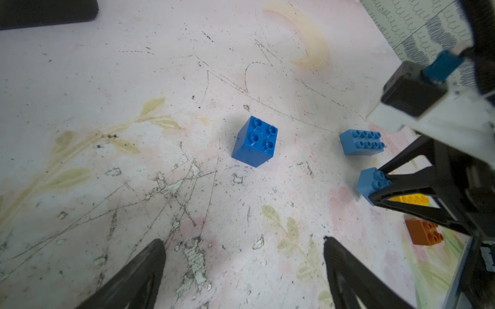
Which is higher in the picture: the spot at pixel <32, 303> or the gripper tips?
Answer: The gripper tips.
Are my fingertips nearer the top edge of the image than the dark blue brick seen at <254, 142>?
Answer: No.
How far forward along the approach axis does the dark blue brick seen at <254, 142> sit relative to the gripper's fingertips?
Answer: Approx. 82 millimetres.
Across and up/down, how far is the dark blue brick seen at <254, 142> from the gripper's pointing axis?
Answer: 9 millimetres to the right and 23 millimetres up.
